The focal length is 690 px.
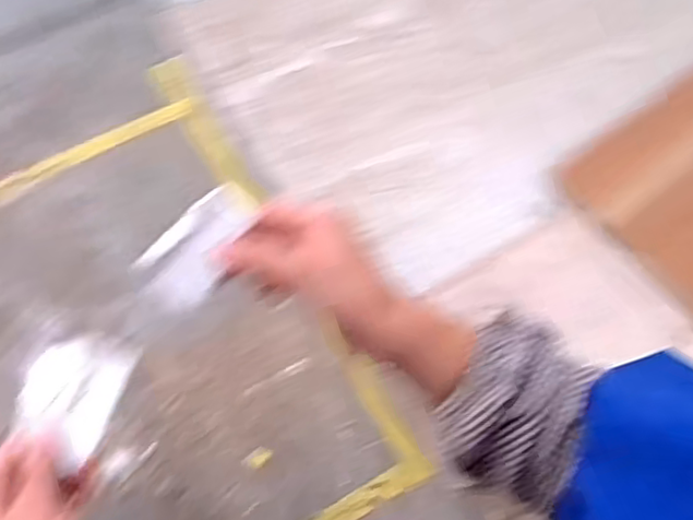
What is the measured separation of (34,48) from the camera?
189.6cm

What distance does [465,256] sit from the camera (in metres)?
0.682

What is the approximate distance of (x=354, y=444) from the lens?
53.09 inches

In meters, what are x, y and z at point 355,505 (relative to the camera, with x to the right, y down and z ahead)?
(0.017, 0.465, 1.308)

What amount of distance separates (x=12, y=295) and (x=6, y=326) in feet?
0.221

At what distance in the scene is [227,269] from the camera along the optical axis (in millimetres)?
423

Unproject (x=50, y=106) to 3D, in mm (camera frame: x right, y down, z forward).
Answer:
(-819, -425, 1909)

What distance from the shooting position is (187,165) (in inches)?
65.45

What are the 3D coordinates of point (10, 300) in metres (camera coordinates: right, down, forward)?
(-0.734, 0.089, 1.505)

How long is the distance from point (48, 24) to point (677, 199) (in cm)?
175.9

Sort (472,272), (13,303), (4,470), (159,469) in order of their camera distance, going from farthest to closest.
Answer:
1. (13,303)
2. (159,469)
3. (472,272)
4. (4,470)

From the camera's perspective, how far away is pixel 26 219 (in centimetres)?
151.3

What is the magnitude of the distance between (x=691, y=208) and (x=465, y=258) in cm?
22.3

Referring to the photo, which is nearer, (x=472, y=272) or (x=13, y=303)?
(x=472, y=272)

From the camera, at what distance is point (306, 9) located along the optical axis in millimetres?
916

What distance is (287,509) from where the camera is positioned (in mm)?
1335

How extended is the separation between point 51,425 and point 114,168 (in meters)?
1.275

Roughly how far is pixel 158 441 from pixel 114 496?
5.09 inches

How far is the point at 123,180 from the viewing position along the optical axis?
1.605 meters

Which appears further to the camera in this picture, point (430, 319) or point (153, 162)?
point (153, 162)

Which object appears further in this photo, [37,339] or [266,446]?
[37,339]

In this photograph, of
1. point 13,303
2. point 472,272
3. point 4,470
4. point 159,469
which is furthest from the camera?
point 13,303

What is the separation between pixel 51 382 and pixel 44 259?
1233 mm
